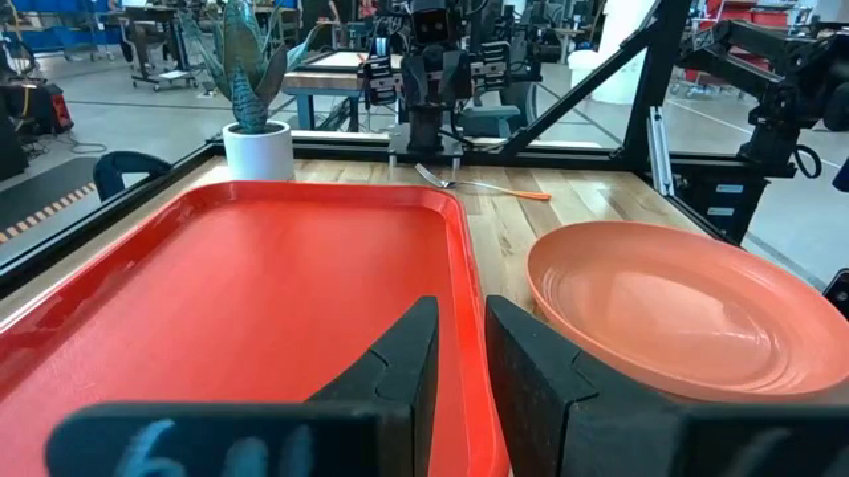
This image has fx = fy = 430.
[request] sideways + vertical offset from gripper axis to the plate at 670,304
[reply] You'd move 21.6 cm to the right and 13.5 cm down.
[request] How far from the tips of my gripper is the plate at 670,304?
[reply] I estimate 36.5 cm.
